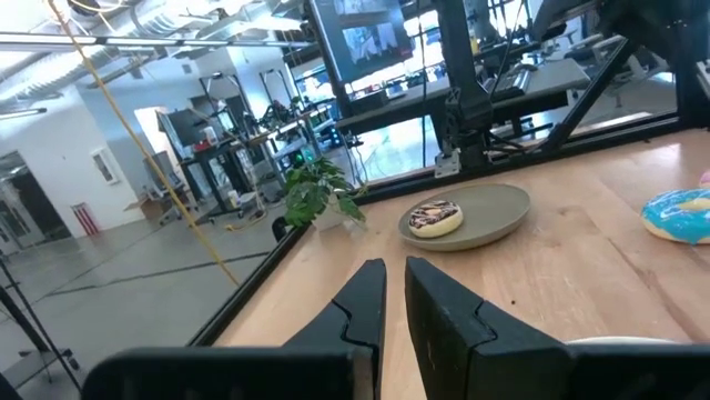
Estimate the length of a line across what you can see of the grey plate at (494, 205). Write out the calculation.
Real size ~ 19.0 cm
Edges: (401, 234), (529, 202)
Size in the image = sqrt((529 - 401)**2 + (234 - 202)**2) = 132 px
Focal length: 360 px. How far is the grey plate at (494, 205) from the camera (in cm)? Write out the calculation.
Distance = focal length * real size / size in the image = 360 * 19.0 / 132 = 51.8 cm
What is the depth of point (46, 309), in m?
3.35
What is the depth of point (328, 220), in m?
0.71
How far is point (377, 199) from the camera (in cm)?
78.3
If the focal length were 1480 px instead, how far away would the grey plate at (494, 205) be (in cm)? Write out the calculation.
Distance = focal length * real size / size in the image = 1480 * 19.0 / 132 = 213.0 cm
